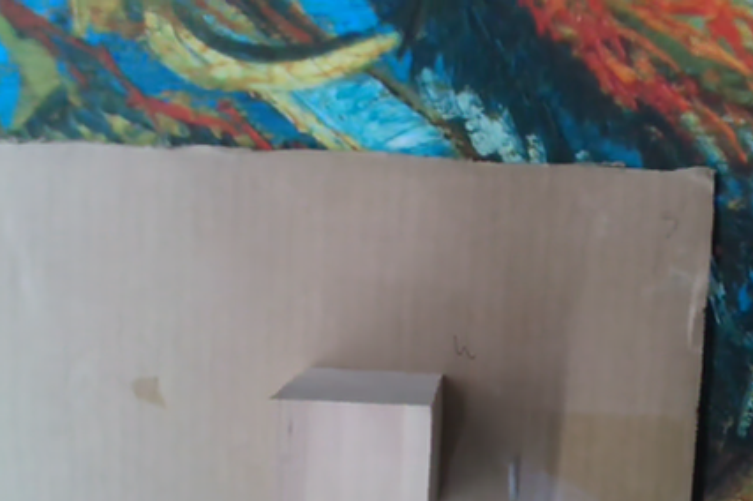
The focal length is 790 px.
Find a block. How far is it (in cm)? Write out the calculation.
Position in the image: (360, 457)
Opposite edges: (283, 464), (438, 464)
Size in pixels = 438 − 283 = 155 px
True size ≈ 5.5 cm
Distance from the camera = focal length × true size / size in pixels = 790 × 5.5 / 155 = 28.0 cm
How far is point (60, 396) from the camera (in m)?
0.341
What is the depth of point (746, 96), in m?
0.328
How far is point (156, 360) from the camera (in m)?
0.338
